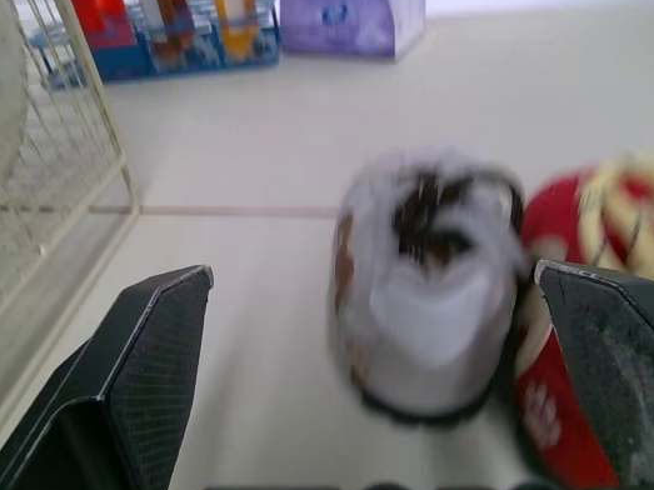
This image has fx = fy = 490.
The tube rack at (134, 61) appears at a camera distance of 46.6 cm.
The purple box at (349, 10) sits 44.0 cm from the camera.
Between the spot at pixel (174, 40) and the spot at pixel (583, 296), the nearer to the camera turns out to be the spot at pixel (583, 296).
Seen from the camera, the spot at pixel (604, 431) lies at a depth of 7.8 cm.
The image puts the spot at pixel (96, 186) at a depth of 26.3 cm.
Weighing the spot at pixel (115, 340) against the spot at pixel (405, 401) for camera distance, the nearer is the spot at pixel (115, 340).
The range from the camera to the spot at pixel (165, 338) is 7.7 cm.
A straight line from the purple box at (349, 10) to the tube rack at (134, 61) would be 20.9 cm long.
